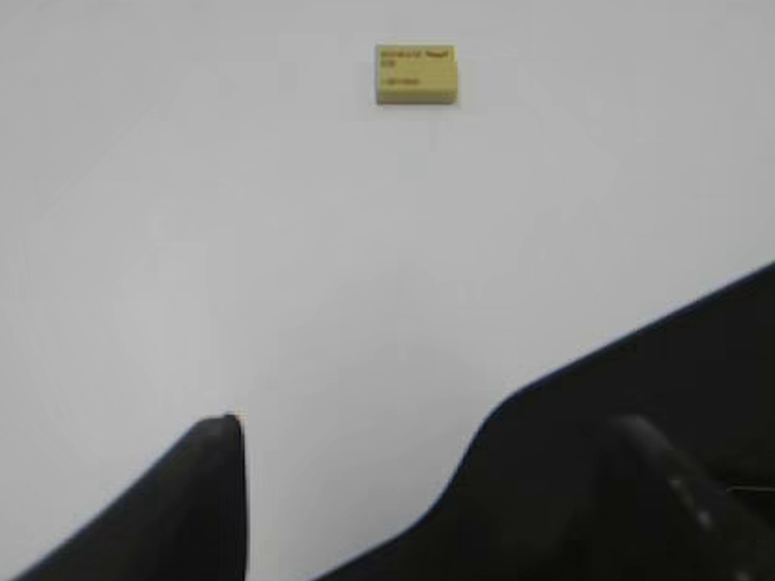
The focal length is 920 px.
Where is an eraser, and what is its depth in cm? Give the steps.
Location: (417, 73)
Edges: (376, 75), (458, 75)
Size in the image = 458 − 376 = 82 px
Physical size ≈ 3.2 cm
Distance from the camera = focal length × physical size ÷ size in the image = 920 × 3.2 ÷ 82 = 35.9 cm
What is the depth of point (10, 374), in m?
0.31
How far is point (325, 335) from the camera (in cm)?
32.4
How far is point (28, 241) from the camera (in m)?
0.33
